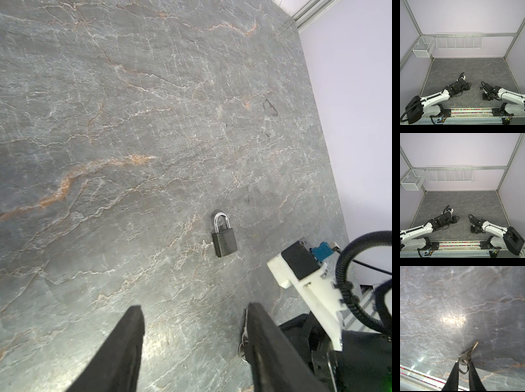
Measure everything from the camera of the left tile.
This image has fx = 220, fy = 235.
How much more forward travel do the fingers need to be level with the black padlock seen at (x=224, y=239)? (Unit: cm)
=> 16.3 centimetres
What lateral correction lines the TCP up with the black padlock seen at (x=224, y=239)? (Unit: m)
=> Right 0.045 metres
